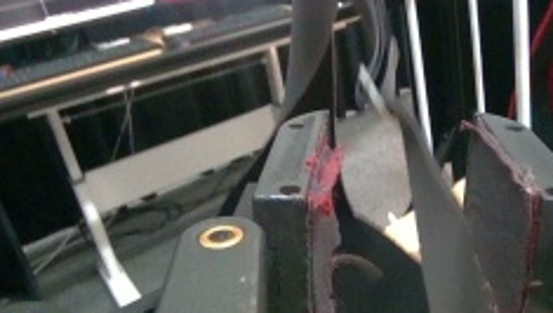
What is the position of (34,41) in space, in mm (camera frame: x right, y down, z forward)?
(-663, -323, 1523)

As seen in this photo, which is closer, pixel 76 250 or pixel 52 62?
pixel 52 62

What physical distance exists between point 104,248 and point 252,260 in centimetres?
178.3

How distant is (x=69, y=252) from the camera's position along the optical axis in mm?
2054

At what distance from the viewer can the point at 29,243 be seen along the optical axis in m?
2.136

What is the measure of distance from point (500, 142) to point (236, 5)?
1872 mm

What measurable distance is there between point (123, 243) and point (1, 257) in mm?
505

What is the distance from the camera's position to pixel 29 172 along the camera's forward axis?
2054mm

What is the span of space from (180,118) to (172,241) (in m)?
0.516

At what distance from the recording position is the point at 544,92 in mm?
333

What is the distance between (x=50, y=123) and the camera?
1.557m

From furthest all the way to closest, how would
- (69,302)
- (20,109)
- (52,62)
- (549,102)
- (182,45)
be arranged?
(69,302) > (52,62) > (182,45) > (20,109) > (549,102)

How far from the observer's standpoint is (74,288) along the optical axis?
6.029ft

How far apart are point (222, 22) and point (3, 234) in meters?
0.874

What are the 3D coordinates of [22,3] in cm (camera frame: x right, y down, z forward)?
(-66.5, -40.8, 145.5)

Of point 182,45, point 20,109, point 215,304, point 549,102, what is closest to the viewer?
point 215,304

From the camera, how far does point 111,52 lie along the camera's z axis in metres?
1.483

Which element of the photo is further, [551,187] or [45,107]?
[45,107]

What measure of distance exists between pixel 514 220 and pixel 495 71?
1718 millimetres

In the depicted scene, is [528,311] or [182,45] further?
[182,45]

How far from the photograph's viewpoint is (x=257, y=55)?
86.81 inches

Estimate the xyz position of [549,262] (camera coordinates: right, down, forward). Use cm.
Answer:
(4.1, 1.6, 7.3)

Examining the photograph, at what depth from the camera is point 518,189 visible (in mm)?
75
